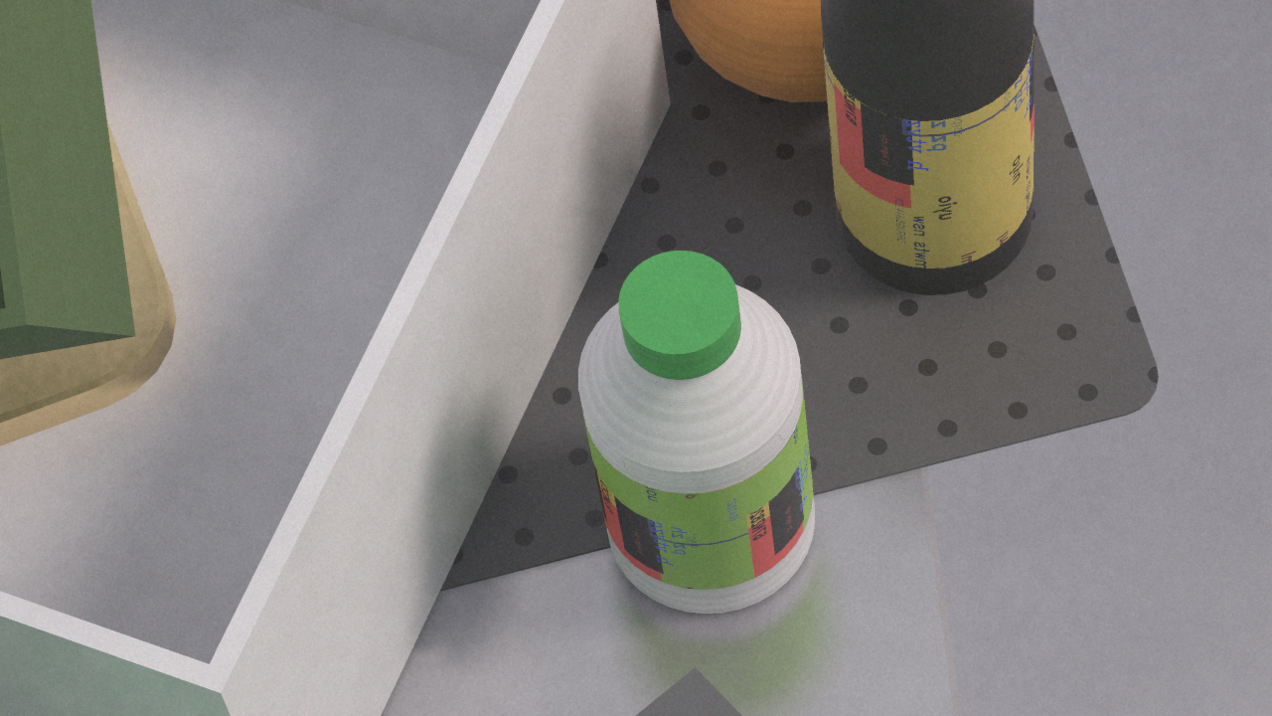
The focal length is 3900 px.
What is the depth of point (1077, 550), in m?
2.031
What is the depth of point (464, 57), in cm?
115.5
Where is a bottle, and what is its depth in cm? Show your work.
Pixel: (699, 437)
Edges: (590, 451), (805, 412)
Size in the image = √((805 − 590)² + (451 − 412)²) = 219 px
True size ≈ 5.6 cm
Distance from the camera = focal length × true size / size in the image = 3900 × 5.6 / 219 = 99.7 cm
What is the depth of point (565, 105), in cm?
104.8
